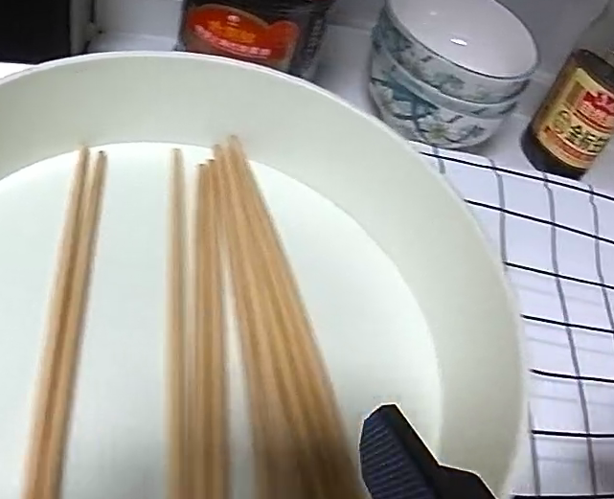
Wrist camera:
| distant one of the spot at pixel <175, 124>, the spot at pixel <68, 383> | spot at pixel <175, 124> |
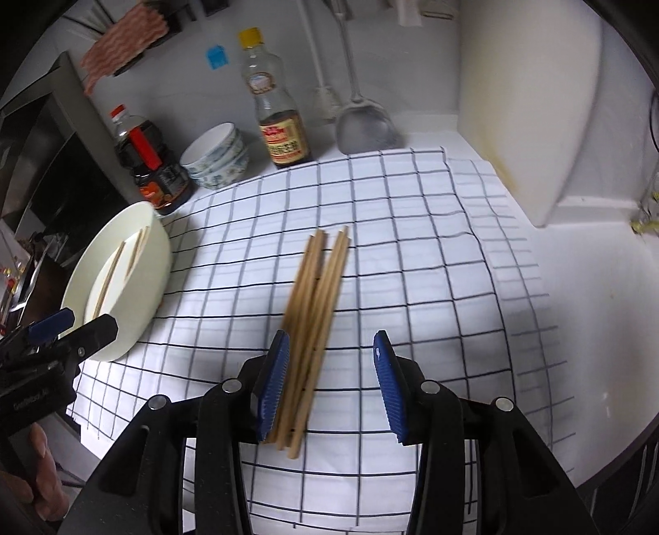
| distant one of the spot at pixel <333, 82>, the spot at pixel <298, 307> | spot at pixel <333, 82> |
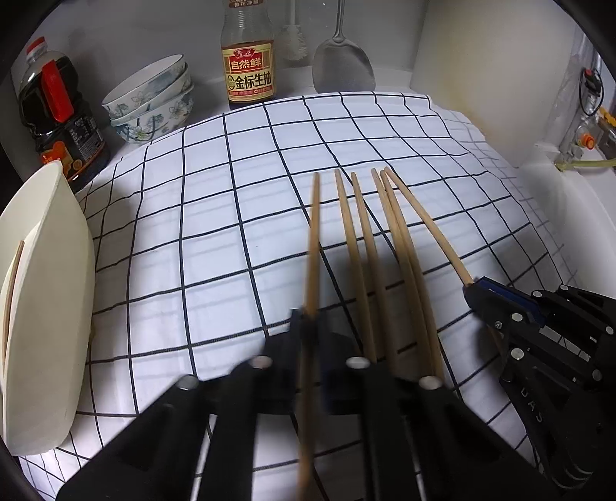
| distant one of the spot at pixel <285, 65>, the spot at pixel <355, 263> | spot at pixel <285, 65> |
